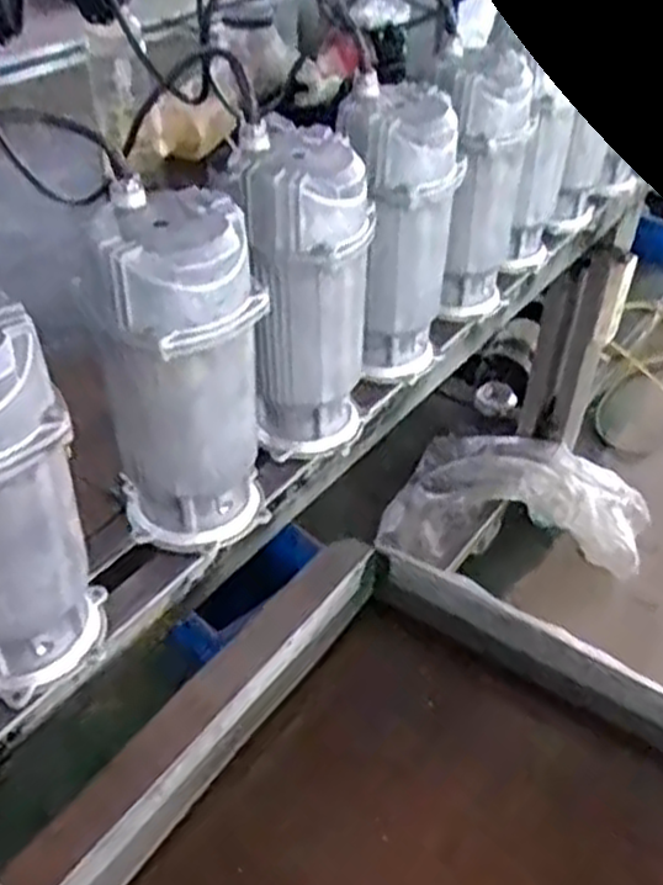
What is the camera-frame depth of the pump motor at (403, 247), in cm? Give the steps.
Edges: (372, 71), (407, 377)
Physical span across the line of sight ≈ 33.0 cm
Span in the image = √((407 - 372)² + (377 - 71)²) = 308 px
Focal length ≈ 910 px
Depth = focal length × physical span / span in the image = 910 × 33.0 / 308 = 97.5 cm
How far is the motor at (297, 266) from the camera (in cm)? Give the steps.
Edges: (278, 115), (332, 450)
Physical span across the line of sight ≈ 32.5 cm
Span in the image = √((332 - 278)² + (450 - 115)²) = 339 px
Depth = focal length × physical span / span in the image = 910 × 32.5 / 339 = 87.2 cm
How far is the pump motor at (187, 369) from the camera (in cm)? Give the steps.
Edges: (154, 191), (225, 545)
Physical span across the line of sight ≈ 30.6 cm
Span in the image = √((225 - 154)² + (545 - 191)²) = 361 px
Depth = focal length × physical span / span in the image = 910 × 30.6 / 361 = 77.1 cm
